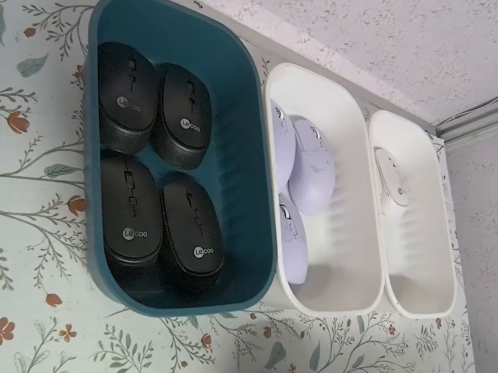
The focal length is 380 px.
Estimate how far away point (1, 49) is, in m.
0.305
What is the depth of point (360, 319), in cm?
48.0
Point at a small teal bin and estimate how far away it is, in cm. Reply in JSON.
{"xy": [173, 35], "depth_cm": 34.8}
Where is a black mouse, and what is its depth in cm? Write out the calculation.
Position in the image: (128, 79)
Edges: (128, 45), (128, 153)
Size in pixels = 153 - 45 = 108 px
Real size ≈ 9.5 cm
Depth = focal length × real size / size in pixels = 380 × 9.5 / 108 = 33.4 cm
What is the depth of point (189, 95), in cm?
37.0
